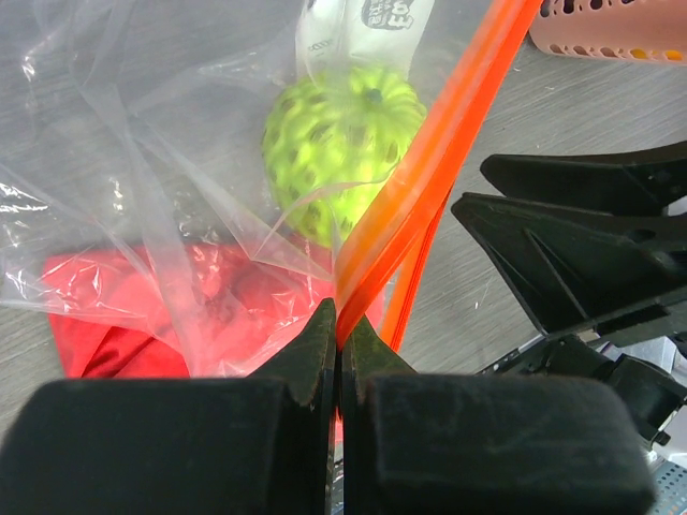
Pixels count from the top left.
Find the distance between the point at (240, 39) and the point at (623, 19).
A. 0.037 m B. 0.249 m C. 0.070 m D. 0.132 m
B.
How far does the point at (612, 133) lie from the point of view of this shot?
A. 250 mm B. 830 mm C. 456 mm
C.
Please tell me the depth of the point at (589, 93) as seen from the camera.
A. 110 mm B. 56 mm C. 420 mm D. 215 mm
C.
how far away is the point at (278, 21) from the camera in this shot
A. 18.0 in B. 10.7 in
B.
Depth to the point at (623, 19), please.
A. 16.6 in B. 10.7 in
B.
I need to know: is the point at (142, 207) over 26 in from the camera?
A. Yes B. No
B.
